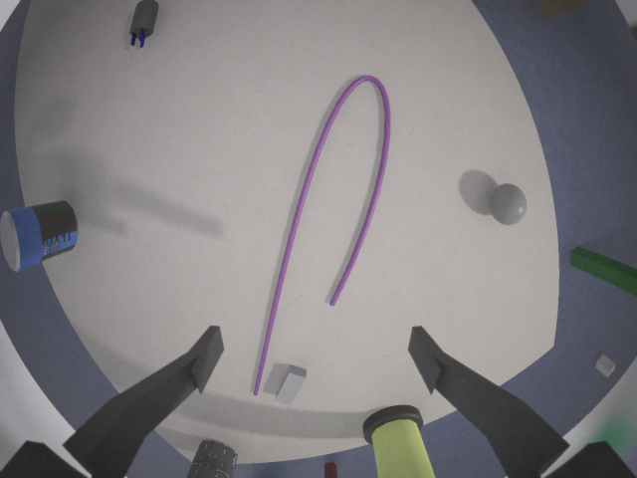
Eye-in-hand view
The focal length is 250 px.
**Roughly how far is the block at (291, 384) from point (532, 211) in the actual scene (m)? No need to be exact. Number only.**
0.36

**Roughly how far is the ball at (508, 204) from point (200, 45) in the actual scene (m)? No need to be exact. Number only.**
0.35

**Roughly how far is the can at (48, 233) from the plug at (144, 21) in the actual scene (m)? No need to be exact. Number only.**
0.27

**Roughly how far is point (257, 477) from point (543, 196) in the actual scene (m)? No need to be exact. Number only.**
2.47

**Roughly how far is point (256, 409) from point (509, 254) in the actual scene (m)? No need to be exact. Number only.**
0.39

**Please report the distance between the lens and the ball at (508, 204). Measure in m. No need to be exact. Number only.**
0.19

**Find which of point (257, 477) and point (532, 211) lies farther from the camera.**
point (257, 477)

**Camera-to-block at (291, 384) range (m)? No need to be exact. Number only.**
0.26

